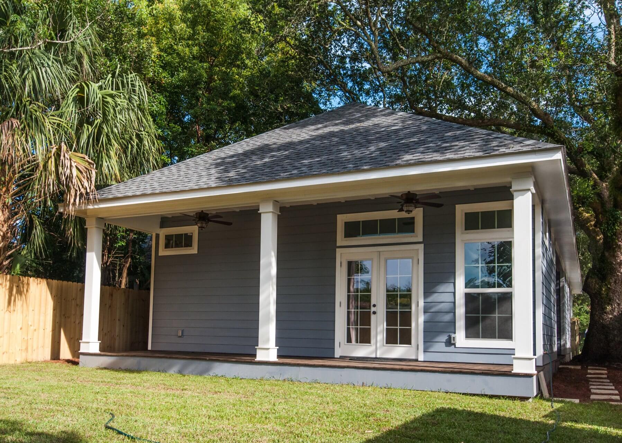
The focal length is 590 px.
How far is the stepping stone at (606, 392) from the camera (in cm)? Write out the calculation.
Endpoints: (590, 391), (618, 392)
Actual size ≈ 39.5 cm
Size in the image = √((618 - 590)² + (392 - 391)²) = 28 px
Distance = focal length × actual size / size in the image = 590 × 39.5 / 28 = 832.3 cm
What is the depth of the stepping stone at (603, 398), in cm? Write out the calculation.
Endpoints: (590, 397), (620, 398)
Actual size ≈ 39.0 cm
Size in the image = √((620 - 590)² + (398 - 397)²) = 30 px
Distance = focal length × actual size / size in the image = 590 × 39.0 / 30 = 767.0 cm
